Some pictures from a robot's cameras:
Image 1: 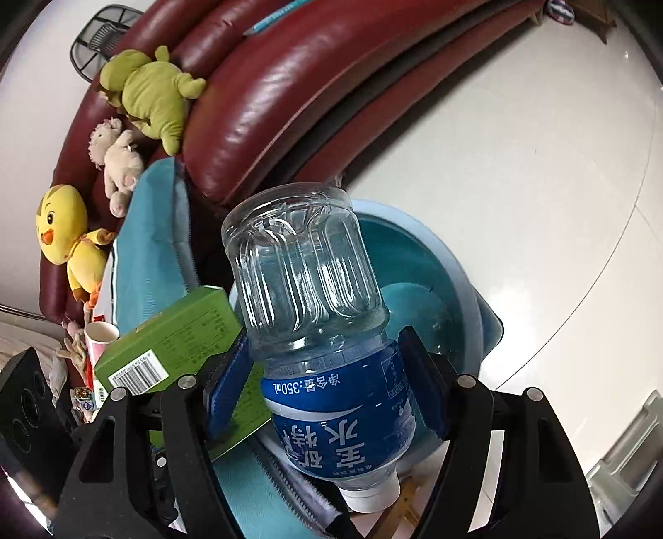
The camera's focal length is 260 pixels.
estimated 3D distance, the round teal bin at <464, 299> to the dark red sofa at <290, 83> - 44.4 cm
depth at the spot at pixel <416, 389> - 8.8 cm
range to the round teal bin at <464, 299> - 13.7 cm
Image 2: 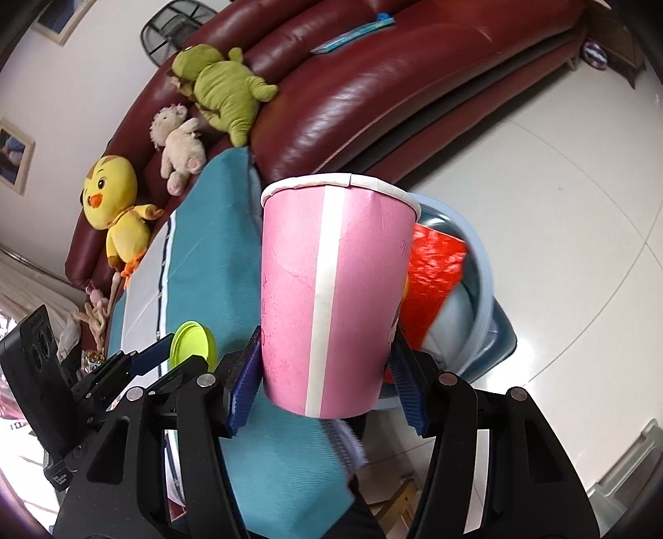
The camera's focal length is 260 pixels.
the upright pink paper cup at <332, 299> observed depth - 8.0 cm
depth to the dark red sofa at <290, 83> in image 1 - 36.8 cm
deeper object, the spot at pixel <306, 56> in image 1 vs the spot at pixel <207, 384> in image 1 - the spot at pixel <306, 56> in image 1
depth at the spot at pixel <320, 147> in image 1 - 51.2 cm
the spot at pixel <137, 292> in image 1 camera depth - 24.8 cm
